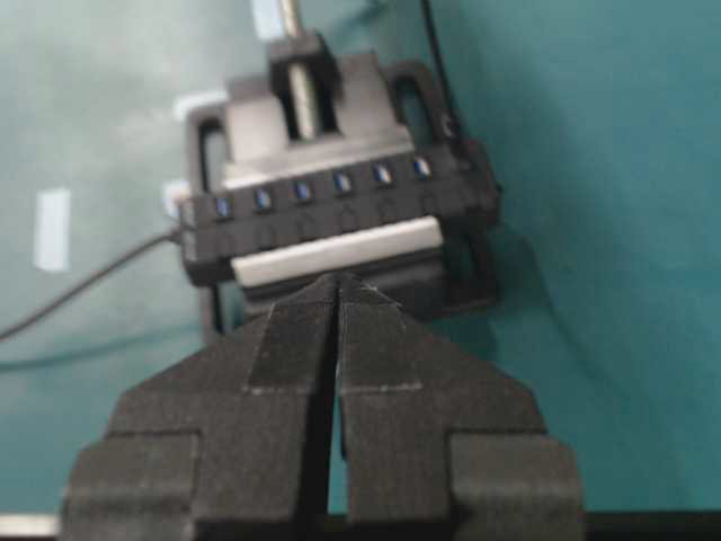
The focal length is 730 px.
From where the picture was taken, pixel <581, 53> is about 49.4 cm away.
Looking through the camera, pixel <79, 188> is about 46.6 cm away.
In this image, the depth of pixel <616, 287> is roughly 39.8 cm.
Between pixel <700, 473> and pixel <88, 250>, the nearer to the camera turns out to be pixel <700, 473>.
The 3D distance between pixel <79, 188> and pixel <700, 473> comes to 38.9 cm.
Pixel <152, 347> appears at a camera distance of 40.2 cm.
In the real scene, pixel <152, 347> and pixel <581, 53> are separated by 33.8 cm, point to point.
